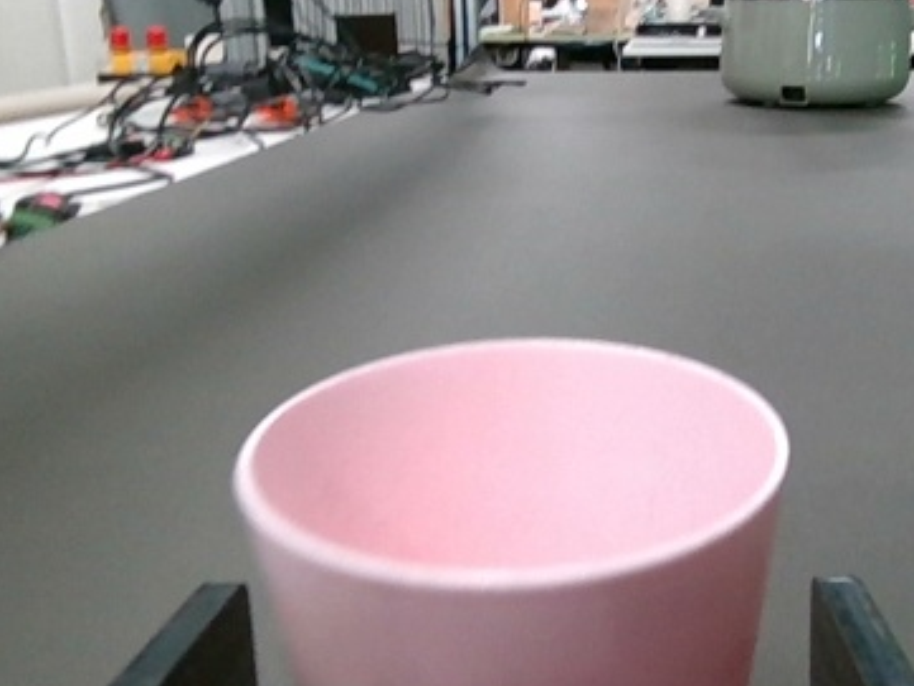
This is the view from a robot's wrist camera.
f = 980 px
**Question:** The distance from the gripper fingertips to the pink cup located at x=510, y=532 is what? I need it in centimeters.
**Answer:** 2.3

